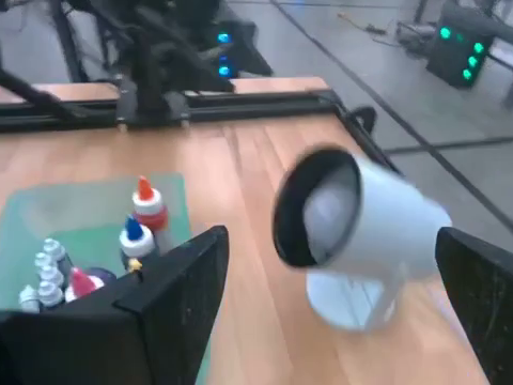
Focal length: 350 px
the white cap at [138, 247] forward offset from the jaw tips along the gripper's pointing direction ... 17.5cm.
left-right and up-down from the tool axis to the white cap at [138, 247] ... Left by 14.9cm, down by 9.8cm.
